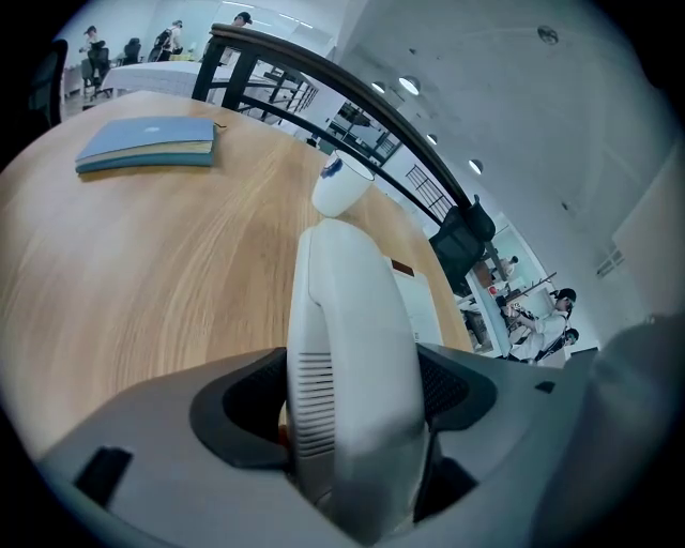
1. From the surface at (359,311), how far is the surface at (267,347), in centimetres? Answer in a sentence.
The surface at (359,311) and the surface at (267,347) sit about 10.3 cm from each other.
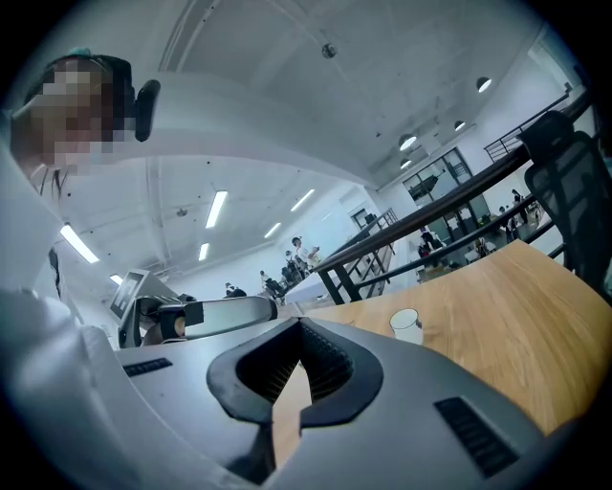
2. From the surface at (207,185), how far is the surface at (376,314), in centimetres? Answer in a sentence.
The surface at (207,185) and the surface at (376,314) sit about 378.0 cm from each other.
